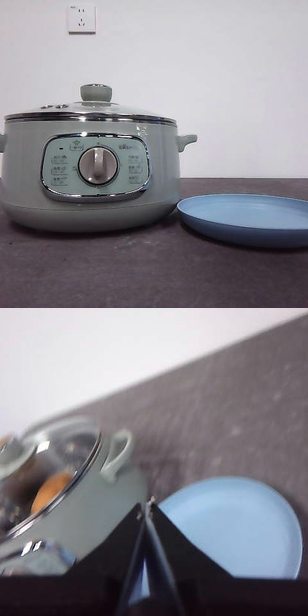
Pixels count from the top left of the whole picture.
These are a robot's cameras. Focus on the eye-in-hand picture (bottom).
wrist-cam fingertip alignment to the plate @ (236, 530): right 10.2 centimeters, down 14.9 centimeters
